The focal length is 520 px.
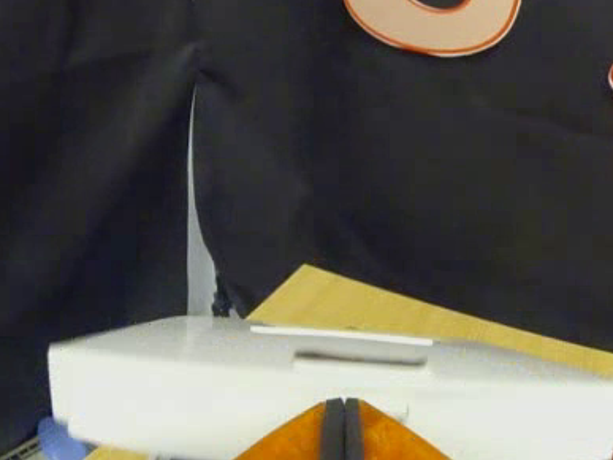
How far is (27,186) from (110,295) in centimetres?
32.0

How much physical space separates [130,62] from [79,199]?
26.3 cm

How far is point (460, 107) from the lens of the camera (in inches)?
26.14

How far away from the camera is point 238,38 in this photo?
0.82 m

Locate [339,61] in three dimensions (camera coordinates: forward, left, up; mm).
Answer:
(739, -49, 294)

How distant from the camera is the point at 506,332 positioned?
68.2 cm

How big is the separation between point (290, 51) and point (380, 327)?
0.51 meters

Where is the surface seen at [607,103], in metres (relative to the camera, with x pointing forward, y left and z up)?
(0.546, -0.382, 0.179)

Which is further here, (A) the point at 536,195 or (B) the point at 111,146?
(B) the point at 111,146

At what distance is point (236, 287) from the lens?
1.11 meters

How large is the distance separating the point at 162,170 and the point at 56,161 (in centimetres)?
25.1

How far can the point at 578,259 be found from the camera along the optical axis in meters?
0.66

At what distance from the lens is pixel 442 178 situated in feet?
2.38

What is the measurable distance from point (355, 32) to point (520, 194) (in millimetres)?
364

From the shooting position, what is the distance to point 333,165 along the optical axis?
829 millimetres

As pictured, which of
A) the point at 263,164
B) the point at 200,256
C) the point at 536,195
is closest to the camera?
the point at 536,195

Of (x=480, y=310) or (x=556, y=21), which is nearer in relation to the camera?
(x=556, y=21)

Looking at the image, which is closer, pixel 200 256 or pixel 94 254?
pixel 94 254

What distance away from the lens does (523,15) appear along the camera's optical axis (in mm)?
556

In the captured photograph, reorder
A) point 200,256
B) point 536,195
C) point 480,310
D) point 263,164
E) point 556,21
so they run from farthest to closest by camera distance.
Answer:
1. point 200,256
2. point 263,164
3. point 480,310
4. point 536,195
5. point 556,21

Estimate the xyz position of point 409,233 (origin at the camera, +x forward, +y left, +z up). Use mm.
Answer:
(801, -165, -8)

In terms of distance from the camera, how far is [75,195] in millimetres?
753

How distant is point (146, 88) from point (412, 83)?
1.467ft
